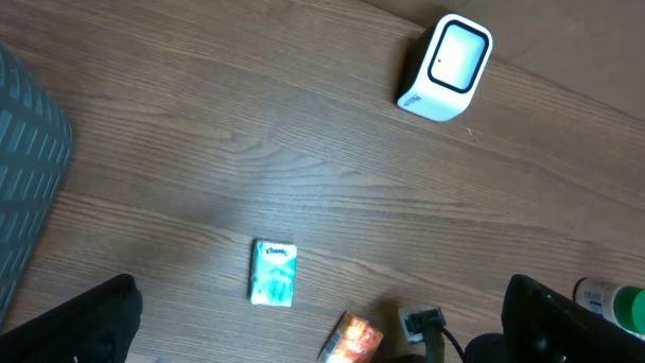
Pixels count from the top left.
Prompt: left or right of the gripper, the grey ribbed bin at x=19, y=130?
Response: left

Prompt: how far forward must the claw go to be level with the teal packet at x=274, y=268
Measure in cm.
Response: approx. 25.4 cm

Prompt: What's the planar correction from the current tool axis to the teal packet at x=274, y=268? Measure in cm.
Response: left by 4.0 cm, down by 21.5 cm

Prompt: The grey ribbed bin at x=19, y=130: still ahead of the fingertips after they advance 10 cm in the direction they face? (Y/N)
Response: Y

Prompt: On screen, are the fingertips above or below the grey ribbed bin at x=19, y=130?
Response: below

